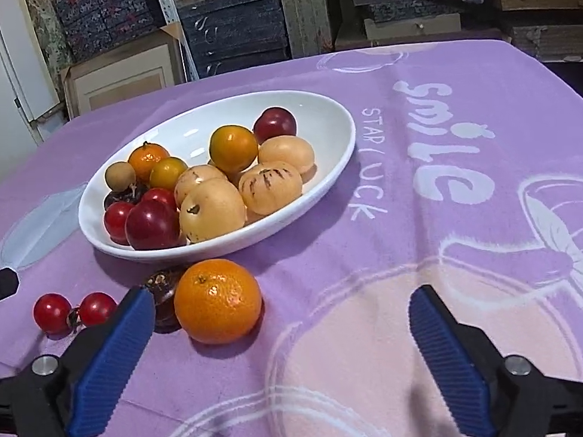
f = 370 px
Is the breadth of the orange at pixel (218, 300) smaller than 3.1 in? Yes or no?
Yes.
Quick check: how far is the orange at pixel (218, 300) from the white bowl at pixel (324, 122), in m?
0.212 m.
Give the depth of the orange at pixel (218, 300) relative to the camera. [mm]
176 mm.
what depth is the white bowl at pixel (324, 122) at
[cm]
33.6 cm.
